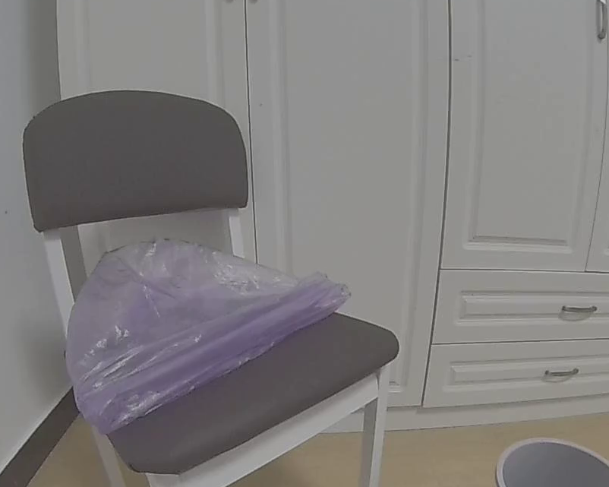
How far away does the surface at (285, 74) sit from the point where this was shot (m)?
0.768 meters
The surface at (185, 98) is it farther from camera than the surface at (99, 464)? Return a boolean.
false
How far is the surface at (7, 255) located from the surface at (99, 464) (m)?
0.568 meters
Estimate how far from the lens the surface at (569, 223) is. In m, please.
0.839 meters
